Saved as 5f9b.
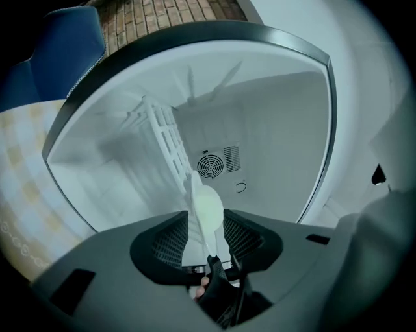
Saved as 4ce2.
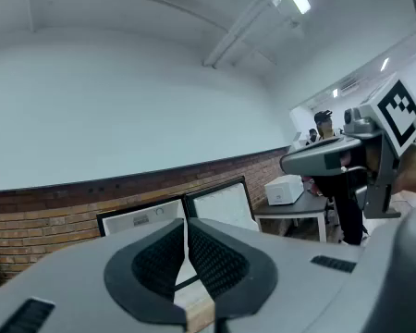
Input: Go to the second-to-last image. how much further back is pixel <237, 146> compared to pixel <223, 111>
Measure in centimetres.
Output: 4.6
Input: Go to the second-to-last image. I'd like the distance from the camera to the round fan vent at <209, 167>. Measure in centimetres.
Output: 28.7
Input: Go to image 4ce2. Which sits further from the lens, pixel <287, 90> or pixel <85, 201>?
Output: pixel <287, 90>
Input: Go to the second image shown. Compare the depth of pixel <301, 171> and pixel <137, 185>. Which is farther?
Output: pixel <137, 185>
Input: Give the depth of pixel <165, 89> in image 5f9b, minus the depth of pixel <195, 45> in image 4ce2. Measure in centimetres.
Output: -154.9
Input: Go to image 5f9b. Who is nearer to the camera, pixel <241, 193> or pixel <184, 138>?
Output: pixel <184, 138>
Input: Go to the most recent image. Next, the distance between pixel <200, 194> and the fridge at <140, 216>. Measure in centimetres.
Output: 37.3
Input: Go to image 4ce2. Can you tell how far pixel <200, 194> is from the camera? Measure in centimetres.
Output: 70.1
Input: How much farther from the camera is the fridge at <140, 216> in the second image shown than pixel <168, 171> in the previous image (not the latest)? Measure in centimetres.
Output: 43.7
